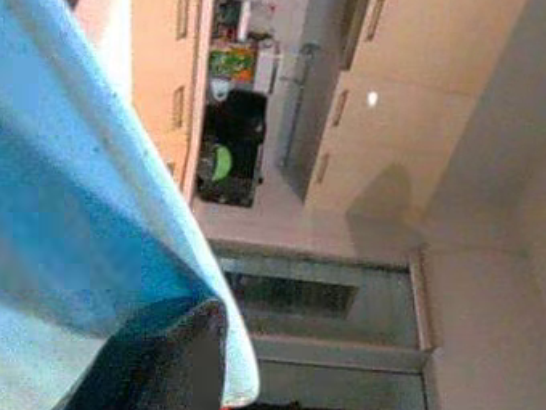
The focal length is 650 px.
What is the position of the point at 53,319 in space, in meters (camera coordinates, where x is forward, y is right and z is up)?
(0.104, -0.034, -0.018)

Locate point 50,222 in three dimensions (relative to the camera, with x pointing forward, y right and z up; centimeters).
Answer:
(9.0, -2.9, -0.2)

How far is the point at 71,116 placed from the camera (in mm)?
80

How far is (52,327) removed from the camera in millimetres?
105

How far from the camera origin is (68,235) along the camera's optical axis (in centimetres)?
9.1

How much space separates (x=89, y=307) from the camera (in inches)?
3.93

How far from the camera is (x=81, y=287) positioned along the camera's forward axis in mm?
97

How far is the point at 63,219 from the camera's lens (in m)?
0.090

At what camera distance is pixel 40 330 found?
107 millimetres

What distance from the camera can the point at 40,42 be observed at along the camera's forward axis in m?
0.074

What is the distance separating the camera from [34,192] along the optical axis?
87mm

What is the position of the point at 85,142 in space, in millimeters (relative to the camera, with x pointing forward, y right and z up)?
(82, -22, 7)
